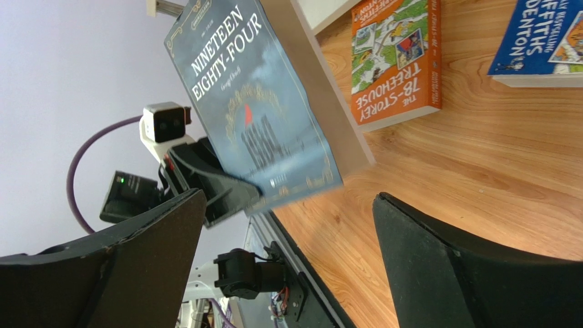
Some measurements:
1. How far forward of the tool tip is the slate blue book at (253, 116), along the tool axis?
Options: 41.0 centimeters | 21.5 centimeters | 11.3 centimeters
11.3 centimeters
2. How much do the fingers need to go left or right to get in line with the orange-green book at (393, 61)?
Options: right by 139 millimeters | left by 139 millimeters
right by 139 millimeters
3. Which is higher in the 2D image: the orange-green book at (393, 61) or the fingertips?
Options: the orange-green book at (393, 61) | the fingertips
the orange-green book at (393, 61)
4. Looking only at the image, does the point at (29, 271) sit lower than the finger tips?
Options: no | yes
yes
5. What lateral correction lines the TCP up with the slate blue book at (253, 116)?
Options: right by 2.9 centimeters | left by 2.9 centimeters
left by 2.9 centimeters
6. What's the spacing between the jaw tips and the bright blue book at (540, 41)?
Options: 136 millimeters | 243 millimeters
243 millimeters
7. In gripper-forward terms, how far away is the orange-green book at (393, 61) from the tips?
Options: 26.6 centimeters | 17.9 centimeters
26.6 centimeters
